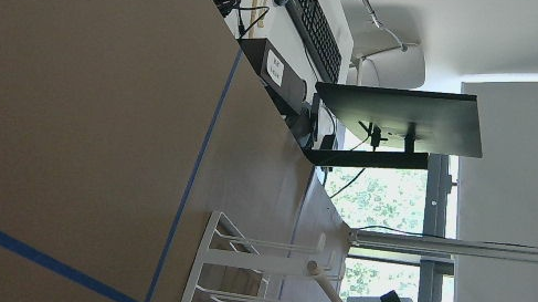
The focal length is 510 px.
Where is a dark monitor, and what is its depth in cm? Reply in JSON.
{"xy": [419, 122], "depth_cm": 111.0}
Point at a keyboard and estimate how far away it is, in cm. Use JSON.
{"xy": [304, 8], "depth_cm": 132.2}
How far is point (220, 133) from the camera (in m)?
0.762
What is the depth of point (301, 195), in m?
1.072
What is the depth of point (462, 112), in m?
1.006
